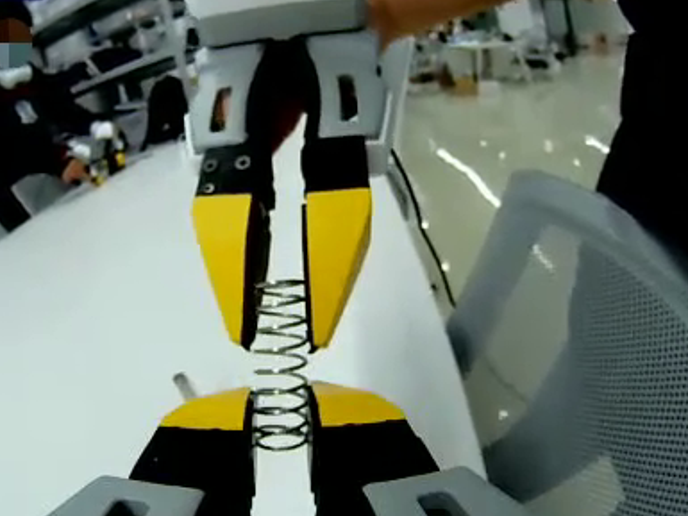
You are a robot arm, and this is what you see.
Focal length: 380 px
Guess how far the point at column 63, row 261 is from the lens. Measure in centimeters.
=> 62.6
What's the range from the camera to the point at column 22, row 63 (centimeters)?
=> 92.6
Am I right that the point at column 74, row 397 is closer to the camera than the point at column 47, row 27, or not? Write 1 for yes and 0 for no.
=> 1
How far from the camera would you say the point at column 402, row 329 is (centimeters)?
=> 36.7
Estimate how far from the lens the point at column 293, row 254 is. Measure in centimeters.
=> 52.1
camera to the point at column 4, row 409 distance pls
Measure in centimeters.
=> 28.5
